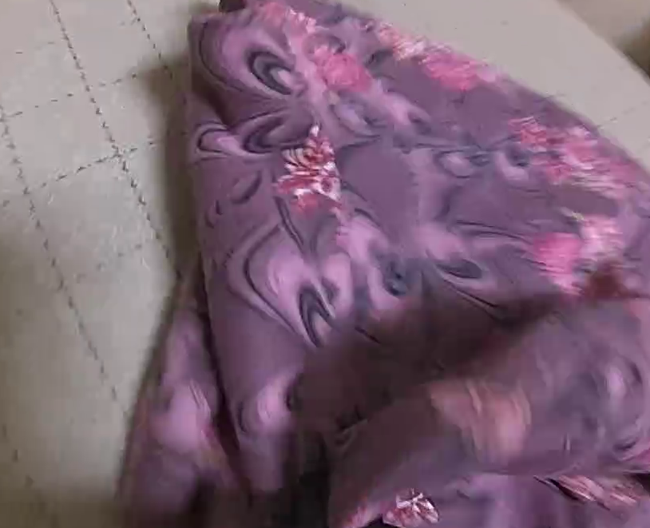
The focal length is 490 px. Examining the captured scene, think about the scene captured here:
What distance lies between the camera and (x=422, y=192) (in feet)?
0.557

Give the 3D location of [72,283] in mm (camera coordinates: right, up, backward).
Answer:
(-71, -3, -126)

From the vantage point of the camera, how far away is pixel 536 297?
16.8 cm

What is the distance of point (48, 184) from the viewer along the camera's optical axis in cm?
13.3

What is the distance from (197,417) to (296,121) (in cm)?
9.2

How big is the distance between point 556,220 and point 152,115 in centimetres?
16.3

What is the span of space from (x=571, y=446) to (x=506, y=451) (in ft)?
0.082

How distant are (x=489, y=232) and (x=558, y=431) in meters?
0.082

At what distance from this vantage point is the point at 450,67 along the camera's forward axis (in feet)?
0.714

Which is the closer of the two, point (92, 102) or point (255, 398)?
point (255, 398)

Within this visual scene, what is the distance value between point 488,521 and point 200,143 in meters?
0.139

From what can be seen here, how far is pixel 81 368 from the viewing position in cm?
11.8

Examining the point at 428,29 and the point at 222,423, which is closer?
the point at 222,423

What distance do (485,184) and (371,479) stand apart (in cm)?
13.0

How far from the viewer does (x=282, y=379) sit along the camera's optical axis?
0.394ft

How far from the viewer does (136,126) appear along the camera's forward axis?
0.505ft

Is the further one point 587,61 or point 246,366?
point 587,61

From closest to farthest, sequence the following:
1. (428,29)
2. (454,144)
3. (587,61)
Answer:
(454,144) < (428,29) < (587,61)

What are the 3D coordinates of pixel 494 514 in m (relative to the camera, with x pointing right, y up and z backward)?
(0.050, -0.071, -0.123)

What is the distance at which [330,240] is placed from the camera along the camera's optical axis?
141 millimetres

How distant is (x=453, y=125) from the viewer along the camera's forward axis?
0.644ft

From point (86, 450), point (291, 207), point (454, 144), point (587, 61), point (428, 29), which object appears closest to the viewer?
point (86, 450)

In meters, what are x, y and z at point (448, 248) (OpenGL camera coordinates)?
(0.041, 0.006, -0.163)
